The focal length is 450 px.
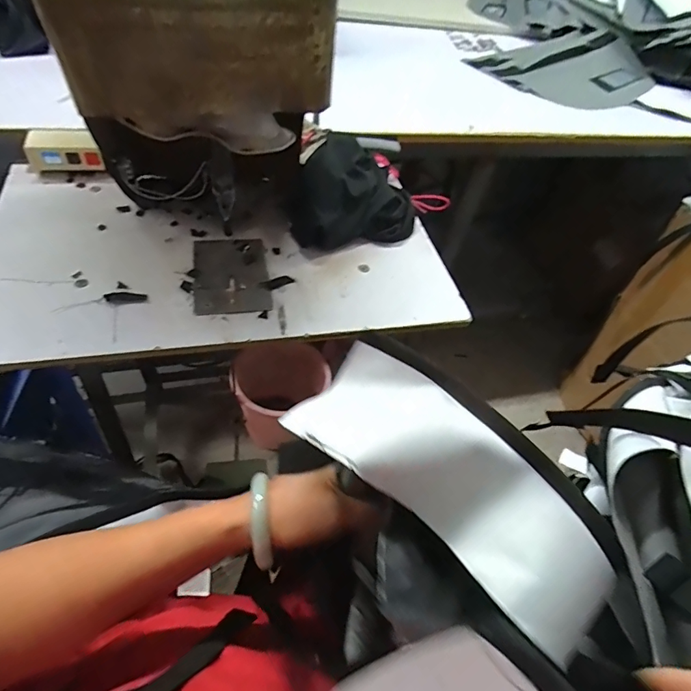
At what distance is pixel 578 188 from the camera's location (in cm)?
134.9

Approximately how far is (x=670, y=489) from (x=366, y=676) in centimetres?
33.4

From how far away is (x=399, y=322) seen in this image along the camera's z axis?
0.581 meters

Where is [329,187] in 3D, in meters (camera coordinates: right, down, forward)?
(-0.022, -0.221, 0.628)

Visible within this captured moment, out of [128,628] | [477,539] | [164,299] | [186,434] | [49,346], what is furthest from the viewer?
[186,434]

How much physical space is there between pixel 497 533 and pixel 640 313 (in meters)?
1.024

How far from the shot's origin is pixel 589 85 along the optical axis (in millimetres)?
1082

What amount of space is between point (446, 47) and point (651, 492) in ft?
3.817

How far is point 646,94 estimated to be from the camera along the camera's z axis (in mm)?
1052

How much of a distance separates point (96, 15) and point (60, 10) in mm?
31

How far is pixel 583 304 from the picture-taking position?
1.475 metres

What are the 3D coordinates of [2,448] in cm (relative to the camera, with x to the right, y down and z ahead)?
(-43.3, 13.0, 56.8)

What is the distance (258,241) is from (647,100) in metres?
1.012

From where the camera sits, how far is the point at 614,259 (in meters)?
1.382

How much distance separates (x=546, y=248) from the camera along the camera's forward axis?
4.850 feet

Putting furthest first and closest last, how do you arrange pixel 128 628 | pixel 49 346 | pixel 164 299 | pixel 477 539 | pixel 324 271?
pixel 324 271
pixel 164 299
pixel 49 346
pixel 128 628
pixel 477 539

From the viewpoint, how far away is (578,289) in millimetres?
1468

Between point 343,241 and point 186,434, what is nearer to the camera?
point 343,241

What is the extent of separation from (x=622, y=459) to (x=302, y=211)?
0.491 meters

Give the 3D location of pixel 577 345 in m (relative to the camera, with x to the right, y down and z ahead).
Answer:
(0.773, -0.001, 1.501)

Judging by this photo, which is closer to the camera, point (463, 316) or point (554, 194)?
point (463, 316)

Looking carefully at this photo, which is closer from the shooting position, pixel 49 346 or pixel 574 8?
pixel 49 346

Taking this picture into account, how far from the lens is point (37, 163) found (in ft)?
2.174
